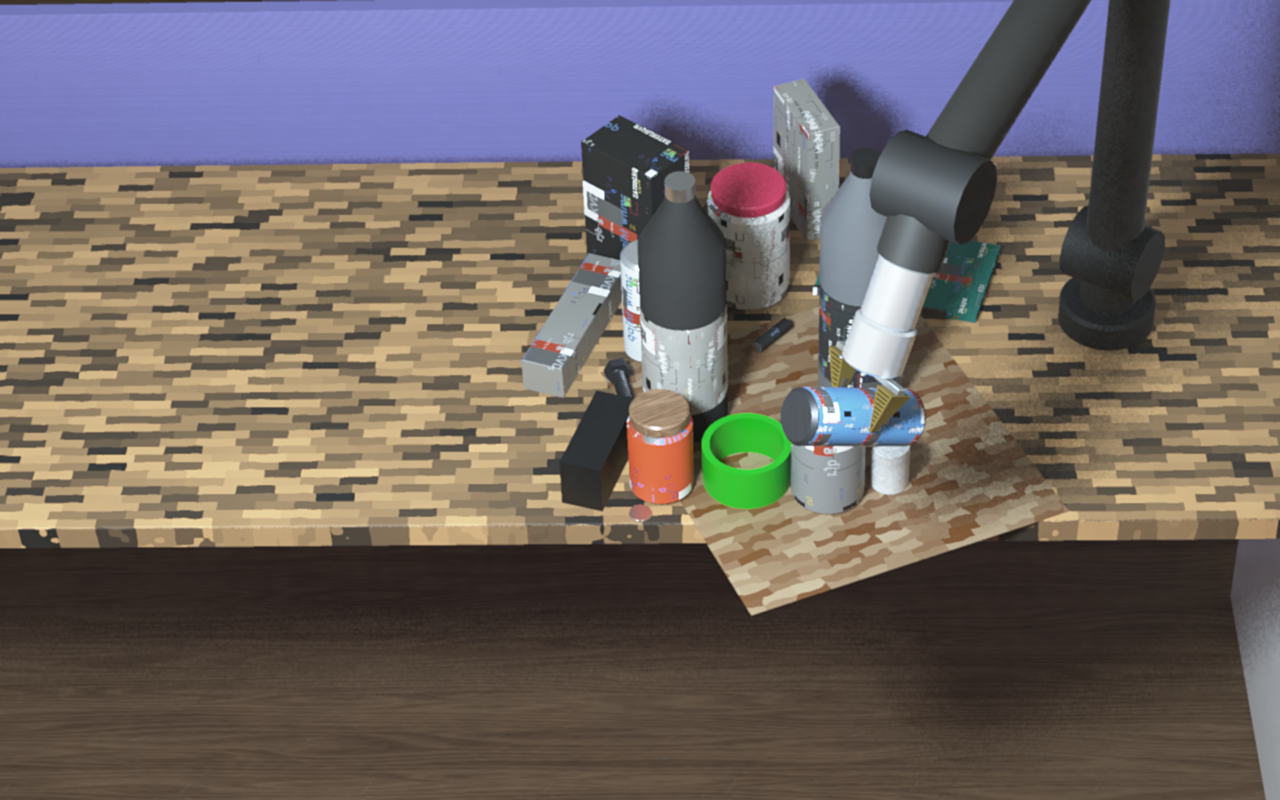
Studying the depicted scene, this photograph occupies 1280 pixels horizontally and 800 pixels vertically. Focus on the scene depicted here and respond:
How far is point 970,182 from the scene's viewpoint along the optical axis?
8.590 ft

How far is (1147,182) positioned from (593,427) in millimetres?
624

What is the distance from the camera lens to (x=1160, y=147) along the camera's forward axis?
3616 mm

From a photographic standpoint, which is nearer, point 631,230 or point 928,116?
point 631,230

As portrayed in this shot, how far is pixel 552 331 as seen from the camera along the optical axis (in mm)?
3216

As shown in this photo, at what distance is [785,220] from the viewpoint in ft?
10.607

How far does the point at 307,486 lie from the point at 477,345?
0.271 m

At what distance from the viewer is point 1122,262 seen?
10.351 feet

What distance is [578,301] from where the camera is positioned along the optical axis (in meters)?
3.251

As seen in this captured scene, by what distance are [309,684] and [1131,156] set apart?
4.551ft

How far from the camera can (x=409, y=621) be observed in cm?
398.9

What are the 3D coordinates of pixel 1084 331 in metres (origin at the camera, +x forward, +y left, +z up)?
(3.218, -0.472, 0.073)

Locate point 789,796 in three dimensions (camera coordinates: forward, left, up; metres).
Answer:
(3.749, -0.185, -0.490)

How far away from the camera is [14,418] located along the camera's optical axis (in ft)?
10.499

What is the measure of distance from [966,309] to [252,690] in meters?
1.162

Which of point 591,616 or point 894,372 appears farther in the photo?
point 591,616

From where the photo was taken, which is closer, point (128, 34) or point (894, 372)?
point (894, 372)
